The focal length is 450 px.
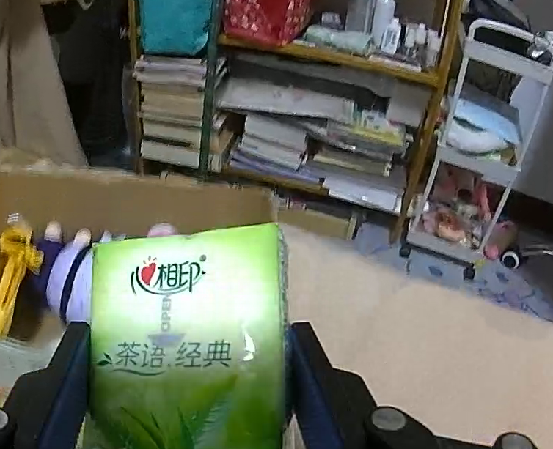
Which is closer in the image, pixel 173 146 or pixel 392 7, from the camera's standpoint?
pixel 392 7

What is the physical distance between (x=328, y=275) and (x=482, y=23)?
2.088 feet

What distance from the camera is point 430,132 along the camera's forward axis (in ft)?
3.069

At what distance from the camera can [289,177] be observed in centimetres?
107.8

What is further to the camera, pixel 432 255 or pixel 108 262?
pixel 432 255

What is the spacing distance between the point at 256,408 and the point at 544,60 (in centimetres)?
90.3

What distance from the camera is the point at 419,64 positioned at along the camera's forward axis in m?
0.894

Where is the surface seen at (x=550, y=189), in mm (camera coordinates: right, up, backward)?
(854, 101, -1210)

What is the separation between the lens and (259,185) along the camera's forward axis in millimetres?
1132

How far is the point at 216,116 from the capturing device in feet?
3.348

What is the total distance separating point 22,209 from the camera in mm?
296

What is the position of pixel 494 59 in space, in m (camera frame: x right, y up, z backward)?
(0.435, 0.308, -0.765)

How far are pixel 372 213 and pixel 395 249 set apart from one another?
10.5cm

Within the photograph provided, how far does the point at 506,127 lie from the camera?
2.954 feet

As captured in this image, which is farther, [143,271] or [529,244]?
[529,244]

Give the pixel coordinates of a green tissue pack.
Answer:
(188, 376)

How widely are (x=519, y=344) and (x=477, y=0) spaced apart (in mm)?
674

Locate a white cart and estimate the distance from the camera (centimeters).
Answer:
[485, 142], 87.5 centimeters

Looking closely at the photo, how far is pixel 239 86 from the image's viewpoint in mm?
1001
